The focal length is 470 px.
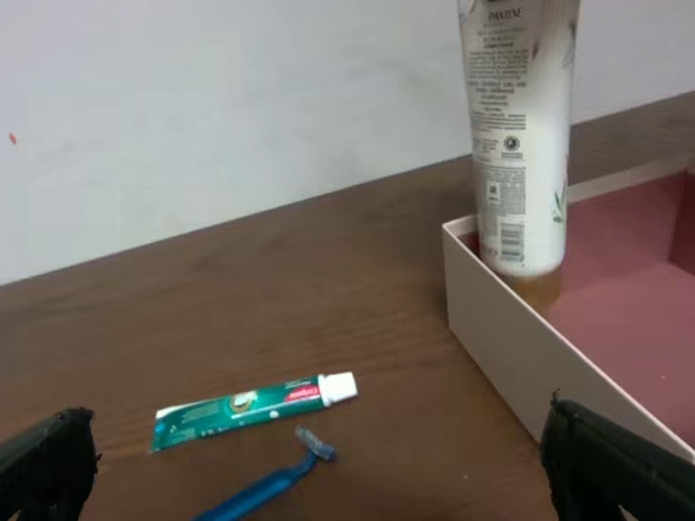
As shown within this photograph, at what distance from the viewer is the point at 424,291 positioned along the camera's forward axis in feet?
1.357

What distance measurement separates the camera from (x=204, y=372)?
368 mm

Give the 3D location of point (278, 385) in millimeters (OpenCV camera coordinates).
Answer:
(-48, 87, 324)

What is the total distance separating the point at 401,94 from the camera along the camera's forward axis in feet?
1.948

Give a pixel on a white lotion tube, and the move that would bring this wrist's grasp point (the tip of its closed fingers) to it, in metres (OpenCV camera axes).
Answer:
(519, 130), offset (0.093, -0.098, 0.145)

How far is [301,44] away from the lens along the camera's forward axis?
531 mm

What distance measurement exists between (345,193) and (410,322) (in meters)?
0.280

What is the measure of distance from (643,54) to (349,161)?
1.399 feet

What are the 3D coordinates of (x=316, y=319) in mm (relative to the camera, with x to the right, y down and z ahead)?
(-28, 50, 405)

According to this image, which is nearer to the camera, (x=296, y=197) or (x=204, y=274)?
(x=204, y=274)

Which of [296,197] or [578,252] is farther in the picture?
[296,197]

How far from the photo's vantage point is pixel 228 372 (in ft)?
1.195

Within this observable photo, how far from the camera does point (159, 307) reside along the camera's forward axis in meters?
0.459

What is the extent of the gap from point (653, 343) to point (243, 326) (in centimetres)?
30.6

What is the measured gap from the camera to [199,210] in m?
0.590

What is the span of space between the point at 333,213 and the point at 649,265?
322 mm

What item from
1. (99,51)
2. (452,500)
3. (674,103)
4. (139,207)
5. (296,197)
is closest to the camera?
(452,500)

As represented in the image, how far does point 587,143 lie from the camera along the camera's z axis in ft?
2.049
